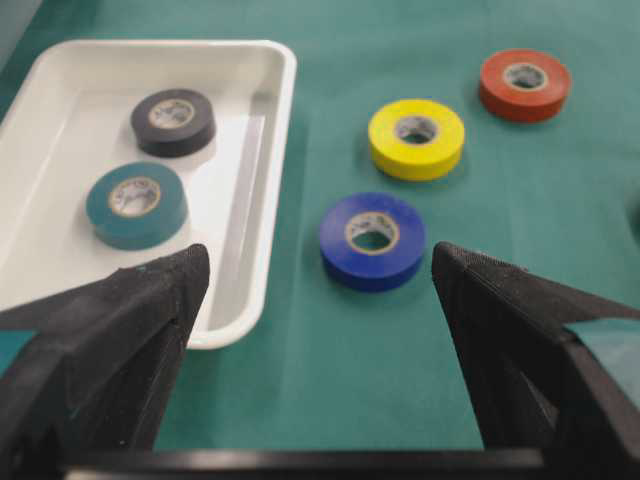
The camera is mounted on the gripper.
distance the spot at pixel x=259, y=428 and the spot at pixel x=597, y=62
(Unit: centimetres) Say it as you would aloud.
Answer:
forty-four centimetres
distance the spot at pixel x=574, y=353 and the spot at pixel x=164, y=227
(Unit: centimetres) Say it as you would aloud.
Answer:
thirty-nine centimetres
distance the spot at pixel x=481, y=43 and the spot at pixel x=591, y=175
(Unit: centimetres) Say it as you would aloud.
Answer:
eighteen centimetres
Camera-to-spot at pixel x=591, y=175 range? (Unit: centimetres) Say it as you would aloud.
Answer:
forty-nine centimetres
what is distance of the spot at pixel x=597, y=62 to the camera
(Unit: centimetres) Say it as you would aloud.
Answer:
fifty-seven centimetres
